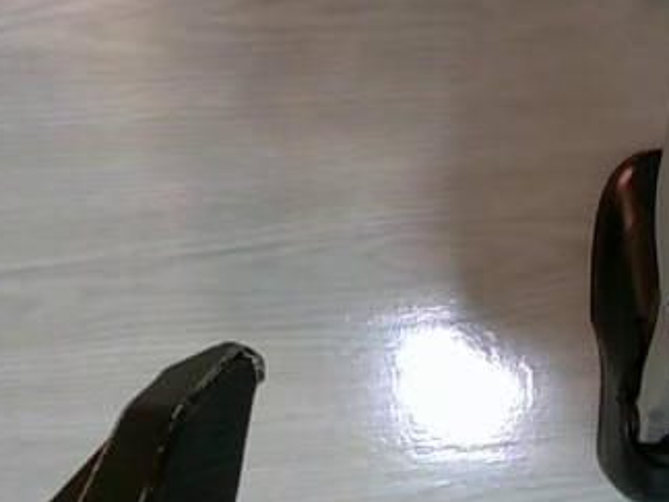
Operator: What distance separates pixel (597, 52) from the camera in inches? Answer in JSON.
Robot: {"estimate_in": 17.6}
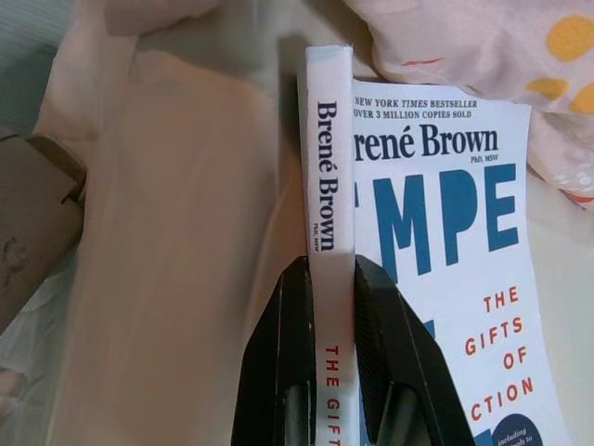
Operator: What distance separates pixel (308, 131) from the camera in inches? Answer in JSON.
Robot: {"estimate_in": 3.7}
